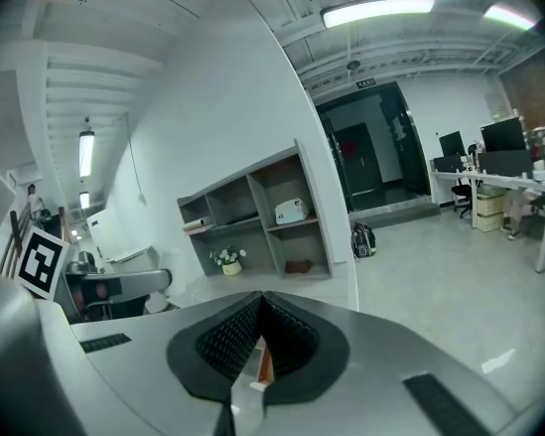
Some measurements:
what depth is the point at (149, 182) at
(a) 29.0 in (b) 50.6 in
b
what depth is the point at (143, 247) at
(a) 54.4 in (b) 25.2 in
a
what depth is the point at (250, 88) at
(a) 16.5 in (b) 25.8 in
b
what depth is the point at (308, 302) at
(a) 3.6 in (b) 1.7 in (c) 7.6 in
a
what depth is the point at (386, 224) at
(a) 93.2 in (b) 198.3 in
a
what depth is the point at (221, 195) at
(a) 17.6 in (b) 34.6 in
b
